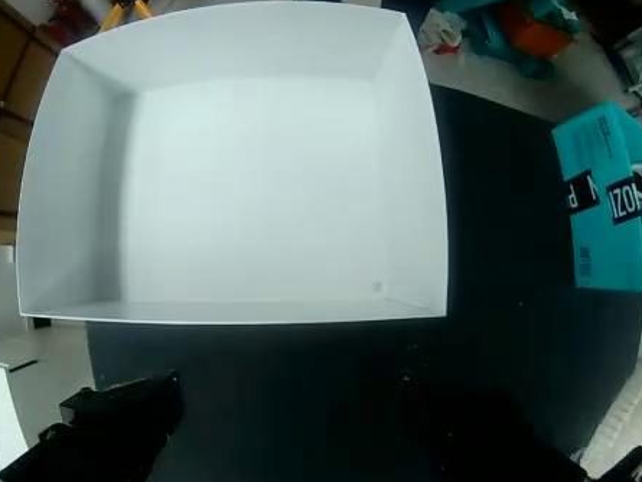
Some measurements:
### What depth would a depth sensor at the camera report for the spot at [248, 123] in m? Leave out the unit.
0.350

### what is distance of the white open box at [237, 162] to the camera
I need it in m. Leave out the unit.
0.344

### Range to the spot at [305, 195] in m? Leave out the unit.
0.349

### how far past the spot at [280, 316] is the spot at [166, 362], depth-wise
I need it in m. Leave out the unit.
0.085

